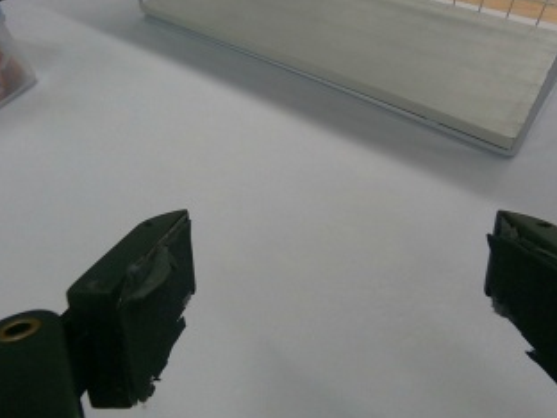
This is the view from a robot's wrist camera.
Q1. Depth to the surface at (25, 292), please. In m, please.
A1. 0.227 meters.

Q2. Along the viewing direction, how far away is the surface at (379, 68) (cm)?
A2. 30.7 centimeters.

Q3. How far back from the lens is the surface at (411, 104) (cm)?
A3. 27.8 centimeters.

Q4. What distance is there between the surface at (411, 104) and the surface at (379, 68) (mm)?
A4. 49 millimeters.

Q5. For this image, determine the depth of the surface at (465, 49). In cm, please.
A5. 31.0 centimeters.

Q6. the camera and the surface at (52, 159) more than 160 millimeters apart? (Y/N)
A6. Y.

